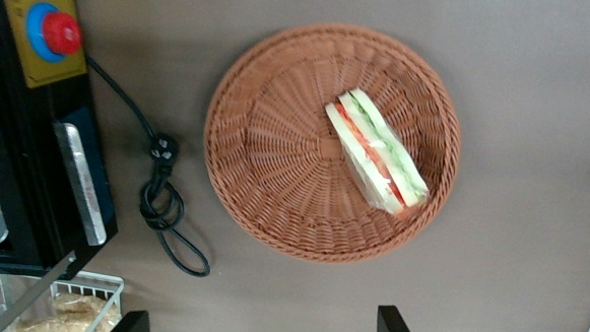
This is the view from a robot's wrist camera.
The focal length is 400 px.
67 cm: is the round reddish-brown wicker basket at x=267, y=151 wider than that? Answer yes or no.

No

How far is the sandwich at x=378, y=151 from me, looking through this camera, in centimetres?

41.0 cm, roughly.

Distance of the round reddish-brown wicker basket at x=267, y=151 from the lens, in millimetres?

That's 497 mm.

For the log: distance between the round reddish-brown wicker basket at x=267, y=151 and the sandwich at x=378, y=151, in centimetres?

I'd say 15.3 cm.

